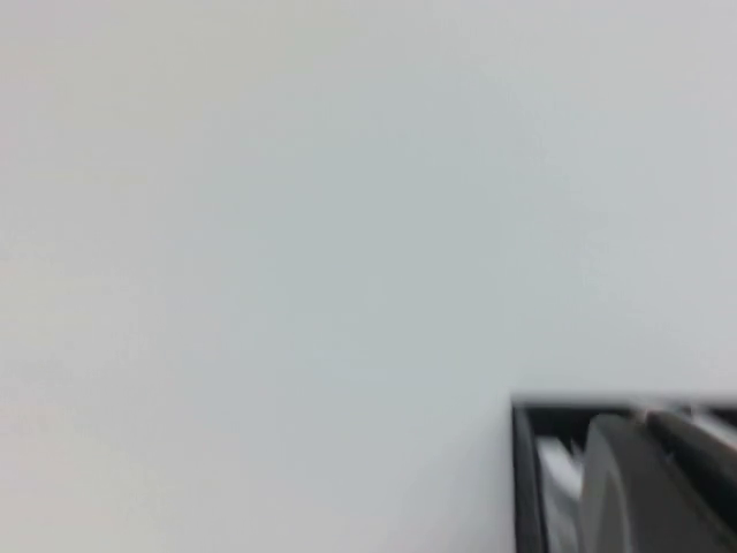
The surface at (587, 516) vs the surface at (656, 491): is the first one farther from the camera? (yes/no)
Yes.
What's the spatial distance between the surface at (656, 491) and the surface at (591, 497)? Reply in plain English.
My estimate is 1.0 in.
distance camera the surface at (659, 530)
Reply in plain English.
Roughly 3.0 in from the viewpoint.
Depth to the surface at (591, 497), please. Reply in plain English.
4.3 in or so.
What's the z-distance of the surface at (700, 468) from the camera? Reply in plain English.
Approximately 3.6 in.
